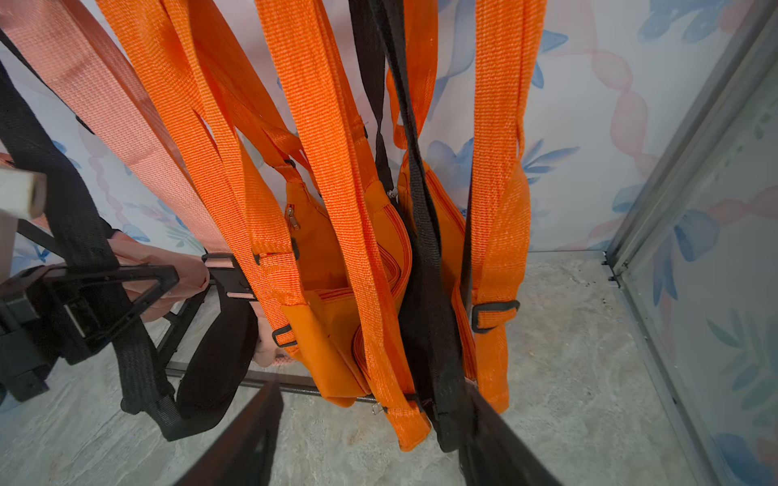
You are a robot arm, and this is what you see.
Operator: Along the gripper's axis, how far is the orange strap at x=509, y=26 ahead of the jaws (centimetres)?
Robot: 7.4 cm forward.
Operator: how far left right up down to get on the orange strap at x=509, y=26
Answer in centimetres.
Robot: The move is 5.5 cm right and 11.2 cm up.
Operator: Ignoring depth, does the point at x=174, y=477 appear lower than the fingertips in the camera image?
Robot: Yes.
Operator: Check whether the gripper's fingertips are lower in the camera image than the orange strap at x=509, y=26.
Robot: Yes.
